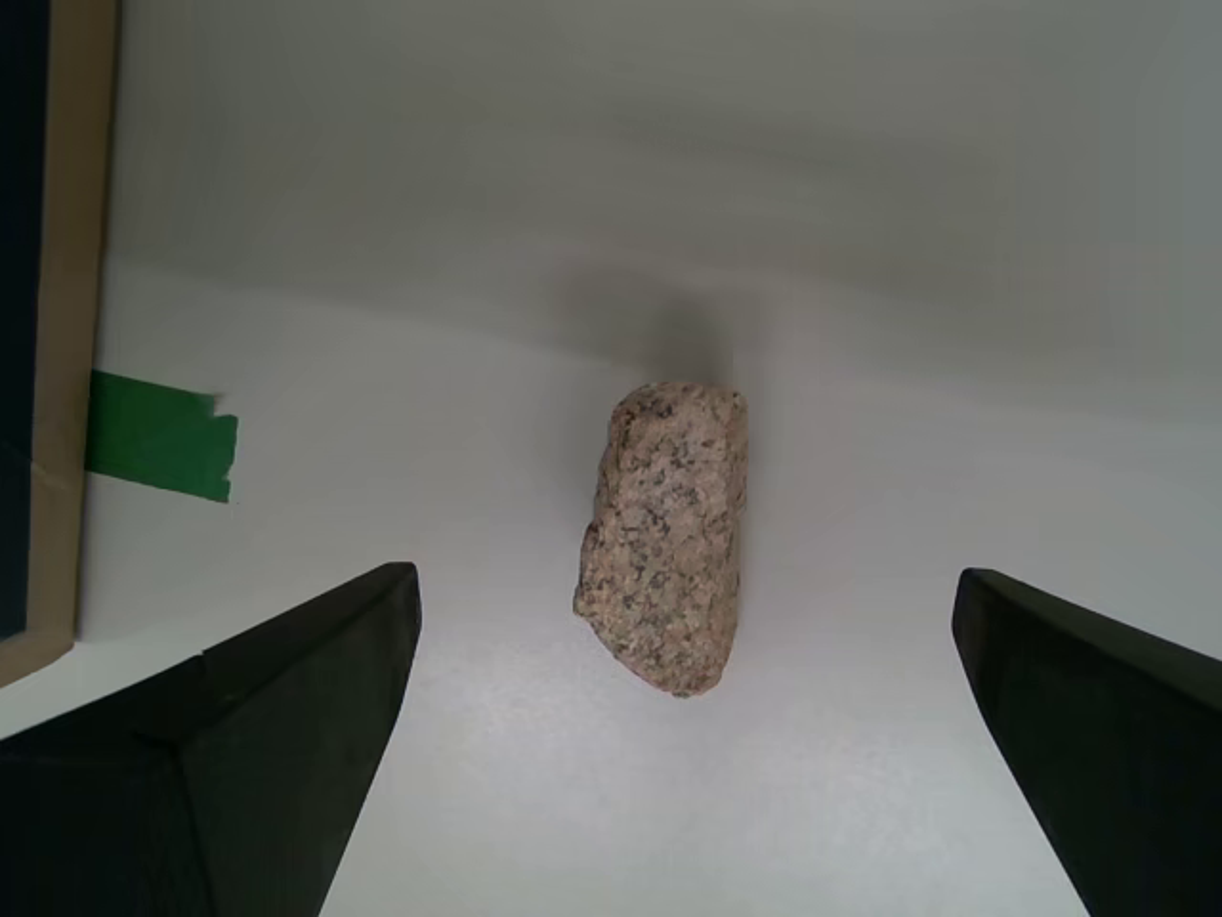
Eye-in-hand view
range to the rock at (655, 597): 5.6 inches
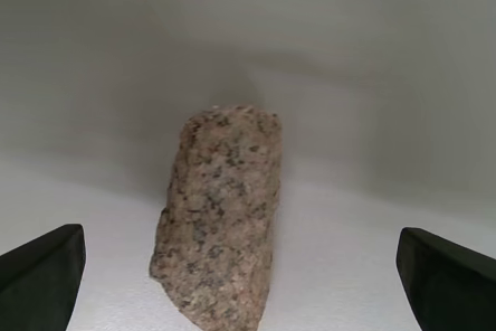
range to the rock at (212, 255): 4.3 inches
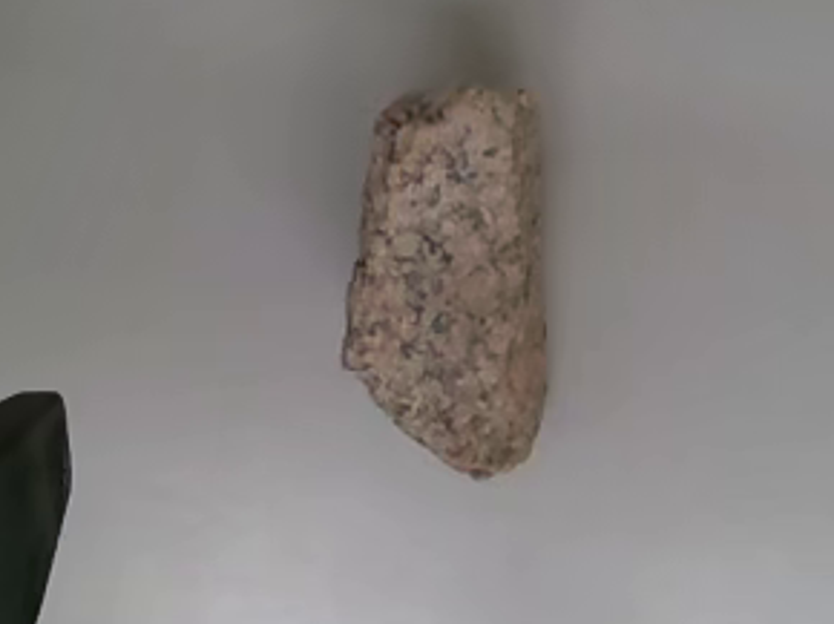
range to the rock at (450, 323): 6.9 inches
